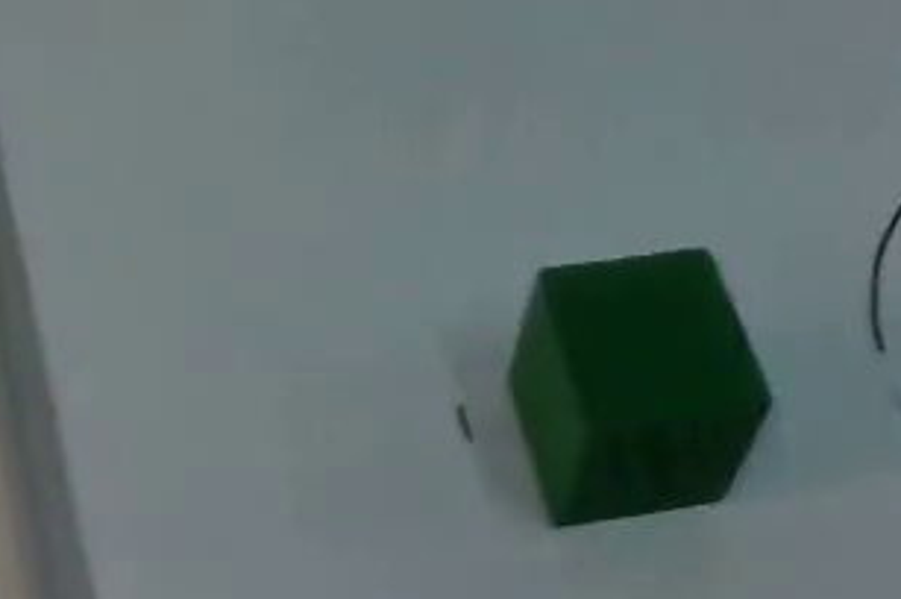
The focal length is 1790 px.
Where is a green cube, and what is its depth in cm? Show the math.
Location: (641, 389)
Endpoints: (619, 259), (658, 511)
Size in pixels = √((658 − 619)² + (511 − 259)²) = 255 px
True size ≈ 6.8 cm
Distance from the camera = focal length × true size / size in pixels = 1790 × 6.8 / 255 = 47.7 cm
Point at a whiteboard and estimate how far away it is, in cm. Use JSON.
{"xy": [247, 104], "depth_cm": 55.4}
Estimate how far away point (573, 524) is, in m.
0.472
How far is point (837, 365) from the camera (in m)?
0.517
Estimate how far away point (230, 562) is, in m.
0.455
